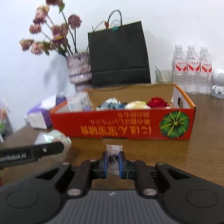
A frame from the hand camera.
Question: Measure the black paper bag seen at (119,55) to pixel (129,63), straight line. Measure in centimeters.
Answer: 5.5 centimeters

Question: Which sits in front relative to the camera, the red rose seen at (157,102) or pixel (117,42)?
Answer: the red rose seen at (157,102)

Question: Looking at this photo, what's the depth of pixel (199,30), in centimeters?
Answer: 40.1 centimeters

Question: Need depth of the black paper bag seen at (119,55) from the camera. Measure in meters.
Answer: 0.494 meters

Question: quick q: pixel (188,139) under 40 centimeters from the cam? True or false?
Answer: true

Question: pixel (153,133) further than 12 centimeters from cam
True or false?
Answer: true

